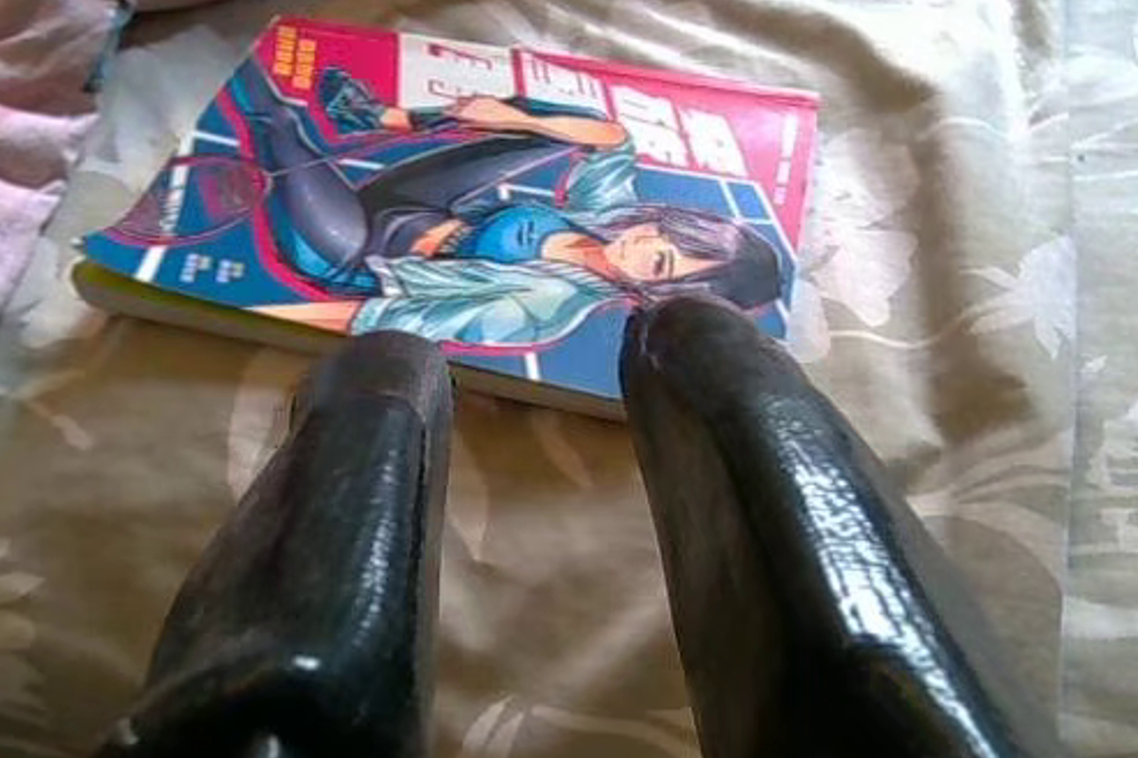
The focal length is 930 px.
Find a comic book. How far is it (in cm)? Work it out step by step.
Pixel: (482, 199)
Opposite edges: (164, 167), (795, 267)
Size in the image = sqrt((795 - 164)^2 + (267 - 167)^2) = 639 px
True size ≈ 21.1 cm
Depth = focal length * true size / size in the image = 930 * 21.1 / 639 = 30.7 cm
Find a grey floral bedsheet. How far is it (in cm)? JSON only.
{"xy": [1023, 10], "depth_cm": 38.2}
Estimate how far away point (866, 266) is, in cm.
29.5
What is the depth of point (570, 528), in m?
0.244
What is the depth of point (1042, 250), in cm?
29.8
